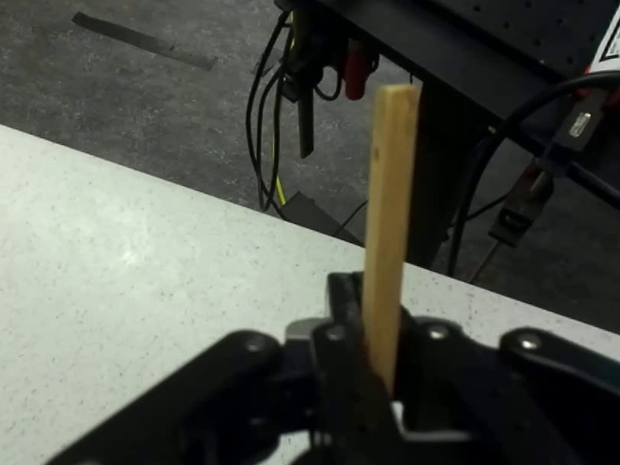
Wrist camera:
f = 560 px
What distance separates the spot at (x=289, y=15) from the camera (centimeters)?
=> 47.3 centimeters
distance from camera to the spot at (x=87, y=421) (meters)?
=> 0.298 meters
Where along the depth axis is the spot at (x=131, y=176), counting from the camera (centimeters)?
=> 36.0 centimeters
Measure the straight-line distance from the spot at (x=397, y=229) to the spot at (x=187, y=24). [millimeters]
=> 1540 millimeters
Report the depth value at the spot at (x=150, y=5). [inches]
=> 60.5 inches
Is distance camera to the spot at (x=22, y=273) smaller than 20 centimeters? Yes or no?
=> no
